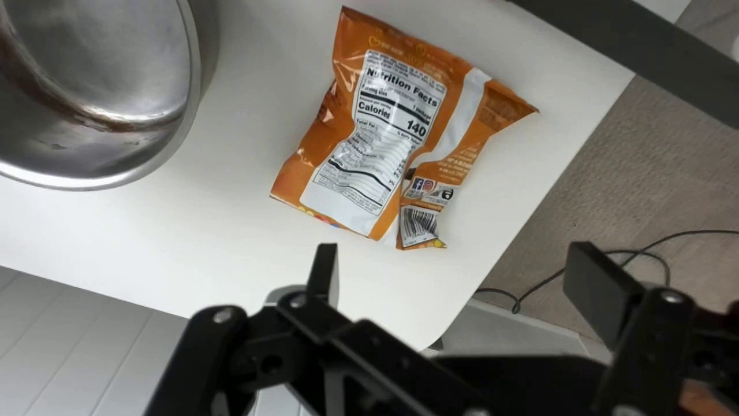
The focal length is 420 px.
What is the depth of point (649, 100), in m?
1.072
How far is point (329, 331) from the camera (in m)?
0.096
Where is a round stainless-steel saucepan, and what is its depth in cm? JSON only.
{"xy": [108, 59], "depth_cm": 26.6}
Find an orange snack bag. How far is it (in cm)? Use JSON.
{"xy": [414, 111], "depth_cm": 24.6}
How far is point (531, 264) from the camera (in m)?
1.327
